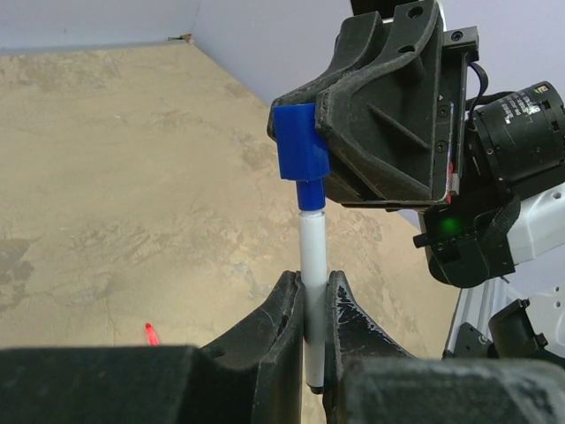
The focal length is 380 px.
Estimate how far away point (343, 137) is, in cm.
12.1
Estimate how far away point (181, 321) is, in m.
0.376
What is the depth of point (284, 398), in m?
0.070
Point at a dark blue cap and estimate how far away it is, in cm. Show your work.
Position in the image: (303, 147)
Endpoints: (297, 105), (310, 210)
Apparent size = √((310 - 297)² + (210 - 105)²) = 106 px
Physical size ≈ 3.2 cm
Distance from the camera = focal length · physical size / apparent size = 380 · 3.2 / 106 = 11.5 cm
